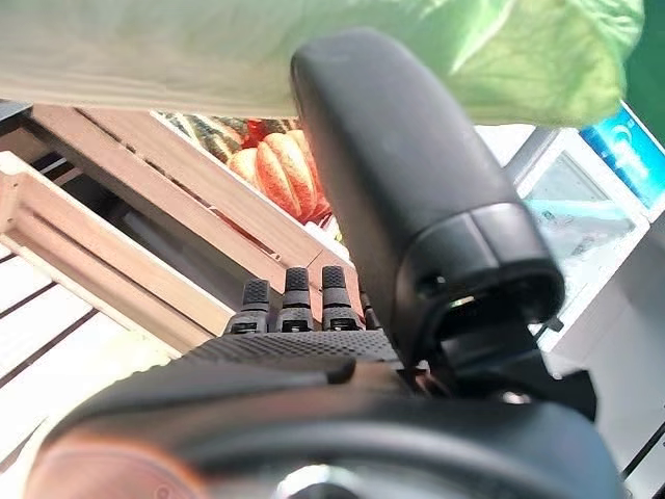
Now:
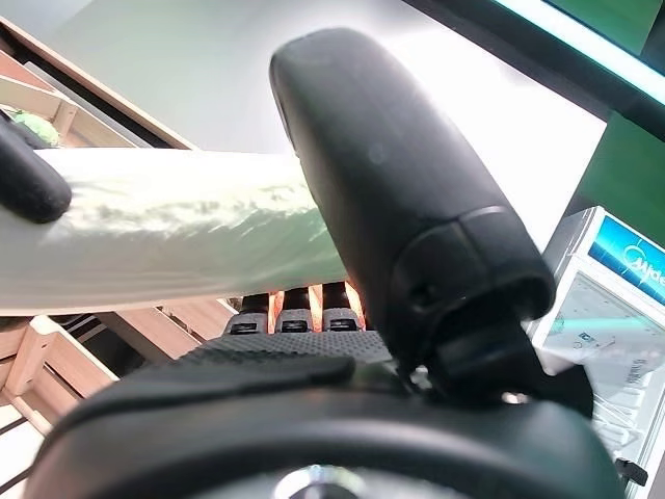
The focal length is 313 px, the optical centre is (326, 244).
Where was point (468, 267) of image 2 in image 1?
on the gripper
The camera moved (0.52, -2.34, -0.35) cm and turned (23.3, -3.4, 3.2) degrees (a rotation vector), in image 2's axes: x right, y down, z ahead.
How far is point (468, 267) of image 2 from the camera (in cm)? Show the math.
Match in image 1: it moves with the camera, so can't triangulate
Depth by eye ≈ 5.2 cm
